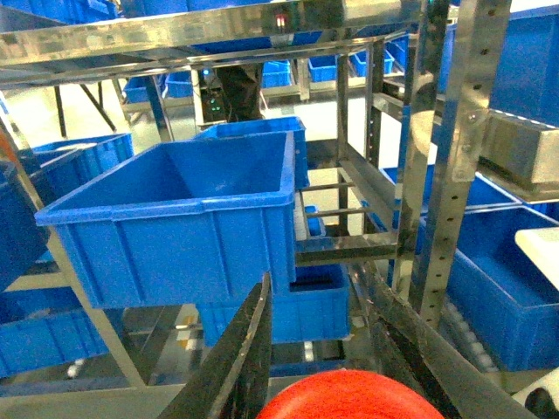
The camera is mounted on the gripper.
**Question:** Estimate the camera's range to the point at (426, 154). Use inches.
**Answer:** 23.0 in, roughly.

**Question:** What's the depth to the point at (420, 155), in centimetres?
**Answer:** Maybe 58.8 cm.

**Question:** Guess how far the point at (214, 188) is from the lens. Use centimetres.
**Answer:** 92.9 cm, roughly.

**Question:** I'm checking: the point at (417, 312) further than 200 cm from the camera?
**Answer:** No.

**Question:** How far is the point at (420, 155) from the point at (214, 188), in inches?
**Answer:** Estimated: 21.1 in.

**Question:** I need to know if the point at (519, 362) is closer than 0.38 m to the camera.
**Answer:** No.

